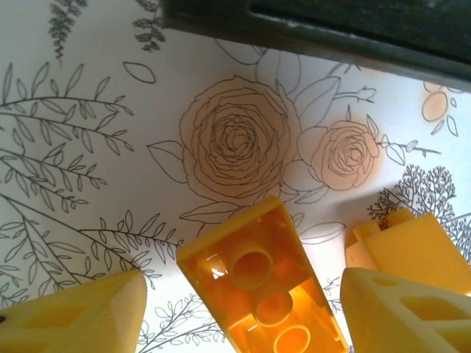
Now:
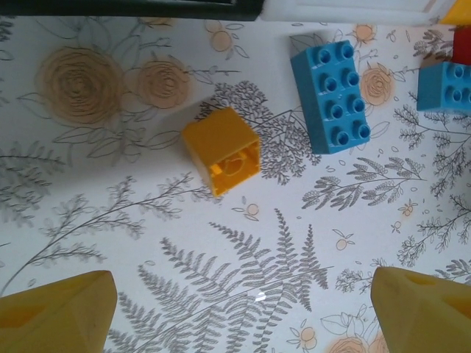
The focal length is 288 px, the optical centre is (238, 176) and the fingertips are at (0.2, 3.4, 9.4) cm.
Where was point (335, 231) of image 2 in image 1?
out of view
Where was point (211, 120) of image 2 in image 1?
[409, 232]
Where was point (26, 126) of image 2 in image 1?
[148, 189]
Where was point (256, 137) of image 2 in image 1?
out of view
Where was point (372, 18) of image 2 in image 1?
out of view
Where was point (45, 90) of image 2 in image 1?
[191, 139]
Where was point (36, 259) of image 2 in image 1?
out of view
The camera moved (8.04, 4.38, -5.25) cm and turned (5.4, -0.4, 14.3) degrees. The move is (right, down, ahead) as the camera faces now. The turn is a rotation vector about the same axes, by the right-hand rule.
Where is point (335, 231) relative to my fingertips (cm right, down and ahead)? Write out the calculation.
Match in image 1: out of view, so can't triangulate
Estimated depth ≈ 20.1 cm
Right of the camera = (x - centre x) × depth / focal length = (335 - 238) × 20.1 / 288 = 6.8 cm
Down from the camera = (y - centre y) × depth / focal length = (231 - 176) × 20.1 / 288 = 3.8 cm
From the fingertips = (right, down, depth) - fingertips = (6.8, 3.8, 20.1) - (0.2, 3.4, 9.4) = (6.6, 0.4, 10.7) cm
Between the fingers? no
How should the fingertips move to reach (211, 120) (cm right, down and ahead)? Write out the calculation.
Match in image 1: (409, 232)
Lens distortion: small
With the camera's turn undone = (409, 232) rotated by (-5.4, 0.4, -14.3) degrees = (427, 215)
Parallax in x = 427 - 211 = 216 px
Pixels from centre = 427 - 238 = 189 px
Depth = (focal length × move right - pixels from centre × move ahead) / parallax = (288 × 8.04 - 189 × (-5.25)) / 216 = (2315.52 - (-992.25)) / 216 = 3307.77 / 216 = 15.3 cm
Right of the camera = (x - centre x) × depth / focal length = (211 - 238) × 15.3 / 288 = -1.4 cm
Down from the camera = (y - centre y) × depth / focal length = (120 - 176) × 15.3 / 288 = -3.0 cm
From the fingertips = (right, down, depth) - fingertips = (-1.4, -3.0, 15.3) - (0.2, 3.4, 9.4) = (-1.6, -6.4, 5.9) cm
Between the fingers? no
